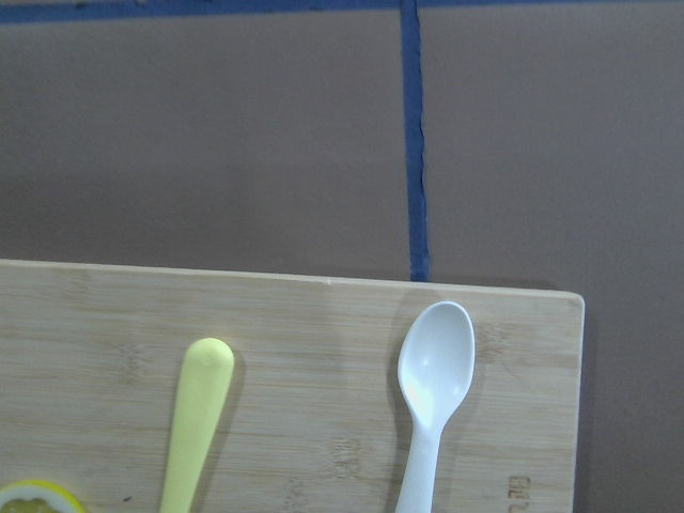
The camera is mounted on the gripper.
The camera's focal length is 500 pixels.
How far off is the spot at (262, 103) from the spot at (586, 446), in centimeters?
23.3 cm

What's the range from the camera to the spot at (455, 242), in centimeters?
24.6 cm

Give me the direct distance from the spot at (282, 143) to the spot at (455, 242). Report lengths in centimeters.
9.8 cm

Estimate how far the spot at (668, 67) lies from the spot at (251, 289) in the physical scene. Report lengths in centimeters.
23.2 cm

